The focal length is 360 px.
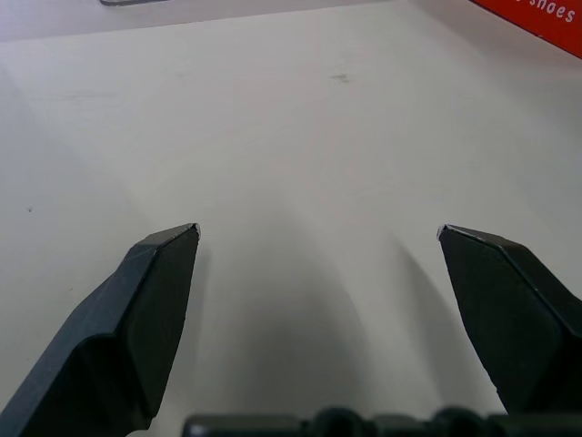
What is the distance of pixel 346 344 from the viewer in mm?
111

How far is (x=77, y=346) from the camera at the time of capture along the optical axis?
5.7 centimetres

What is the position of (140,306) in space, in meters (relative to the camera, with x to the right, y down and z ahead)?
(-0.027, 0.016, 0.063)

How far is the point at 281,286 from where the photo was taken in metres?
0.122

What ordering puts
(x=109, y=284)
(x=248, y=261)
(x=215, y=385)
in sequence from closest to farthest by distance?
1. (x=109, y=284)
2. (x=215, y=385)
3. (x=248, y=261)

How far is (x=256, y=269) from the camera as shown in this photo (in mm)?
125

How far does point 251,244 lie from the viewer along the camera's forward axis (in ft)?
0.434

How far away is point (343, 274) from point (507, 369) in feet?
0.203

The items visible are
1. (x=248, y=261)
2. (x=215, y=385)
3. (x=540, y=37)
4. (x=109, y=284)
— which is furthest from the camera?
(x=540, y=37)

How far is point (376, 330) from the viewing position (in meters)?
0.114

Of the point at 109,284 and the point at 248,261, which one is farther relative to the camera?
the point at 248,261

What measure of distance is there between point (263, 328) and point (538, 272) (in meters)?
0.075

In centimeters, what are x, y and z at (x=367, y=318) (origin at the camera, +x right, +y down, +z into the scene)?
(2.5, 3.3, 11.7)

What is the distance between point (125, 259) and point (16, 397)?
0.028 metres

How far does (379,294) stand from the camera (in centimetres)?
12.3

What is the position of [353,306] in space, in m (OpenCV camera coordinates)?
(0.021, 0.029, 0.119)

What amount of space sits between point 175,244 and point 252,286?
1.68 inches

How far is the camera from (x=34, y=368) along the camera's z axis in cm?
5.6

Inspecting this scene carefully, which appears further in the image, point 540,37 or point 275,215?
point 540,37

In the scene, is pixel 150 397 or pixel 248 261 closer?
pixel 150 397

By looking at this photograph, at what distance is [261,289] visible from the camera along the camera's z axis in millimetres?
120

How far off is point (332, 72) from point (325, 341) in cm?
16.6

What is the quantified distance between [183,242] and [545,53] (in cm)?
31.0
